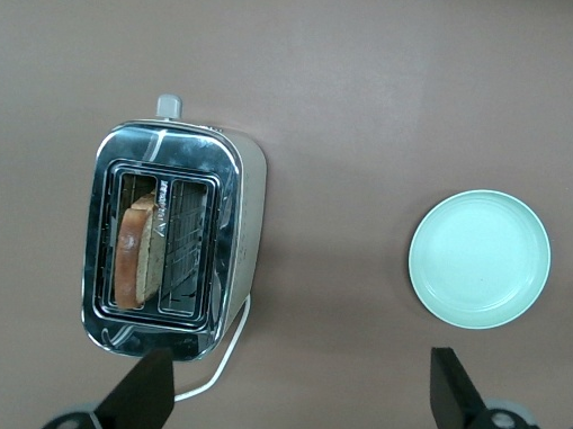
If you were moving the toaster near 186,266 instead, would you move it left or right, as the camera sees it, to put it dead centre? Right.
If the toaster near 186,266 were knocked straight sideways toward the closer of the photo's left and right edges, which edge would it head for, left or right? Left.
